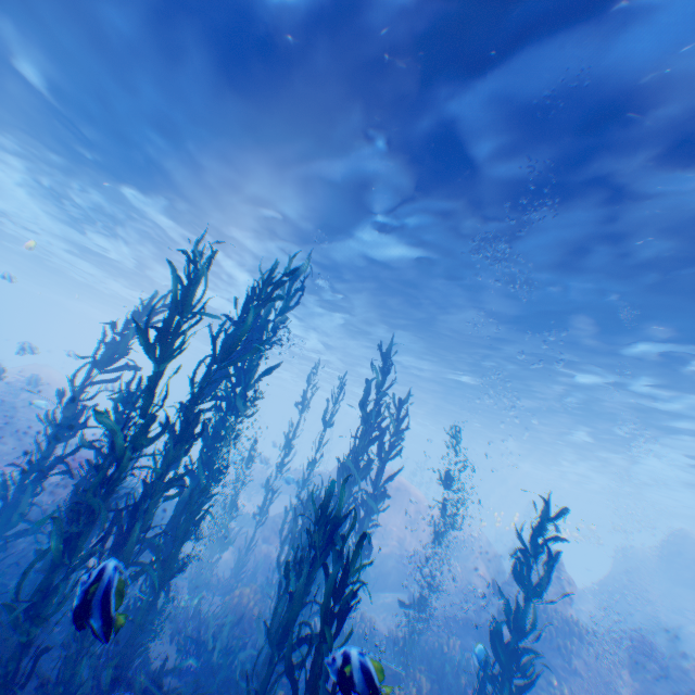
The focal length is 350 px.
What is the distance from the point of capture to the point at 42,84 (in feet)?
35.0

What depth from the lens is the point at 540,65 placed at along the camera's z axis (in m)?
5.96

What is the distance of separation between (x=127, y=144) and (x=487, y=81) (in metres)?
11.9

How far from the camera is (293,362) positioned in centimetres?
3969

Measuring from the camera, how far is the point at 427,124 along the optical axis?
7.64 metres

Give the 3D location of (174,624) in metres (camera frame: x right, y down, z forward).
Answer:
(-3.91, 6.27, 7.85)

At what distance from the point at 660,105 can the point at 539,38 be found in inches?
94.9

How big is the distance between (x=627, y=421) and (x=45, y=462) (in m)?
26.6

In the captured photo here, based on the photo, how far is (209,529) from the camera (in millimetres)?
15672

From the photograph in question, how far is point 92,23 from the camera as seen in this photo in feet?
26.7

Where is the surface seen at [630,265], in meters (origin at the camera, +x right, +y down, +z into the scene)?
(7.66, -2.22, 9.41)

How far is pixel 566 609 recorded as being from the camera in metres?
12.8

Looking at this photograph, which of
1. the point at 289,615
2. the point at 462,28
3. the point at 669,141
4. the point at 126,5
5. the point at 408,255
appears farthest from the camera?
the point at 408,255

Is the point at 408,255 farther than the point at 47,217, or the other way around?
the point at 47,217

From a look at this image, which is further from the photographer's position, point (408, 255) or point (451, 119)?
point (408, 255)

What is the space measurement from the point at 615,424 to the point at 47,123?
1255 inches

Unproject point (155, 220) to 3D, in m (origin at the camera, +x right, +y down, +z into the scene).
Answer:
(-9.41, -6.21, 17.06)

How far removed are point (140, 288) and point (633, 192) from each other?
34.7m

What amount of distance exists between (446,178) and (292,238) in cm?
715

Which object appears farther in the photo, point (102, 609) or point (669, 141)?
point (669, 141)

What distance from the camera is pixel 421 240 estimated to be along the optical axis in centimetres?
1145

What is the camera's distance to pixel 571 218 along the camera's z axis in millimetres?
8648

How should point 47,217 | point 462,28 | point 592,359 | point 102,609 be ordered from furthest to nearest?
1. point 47,217
2. point 592,359
3. point 462,28
4. point 102,609
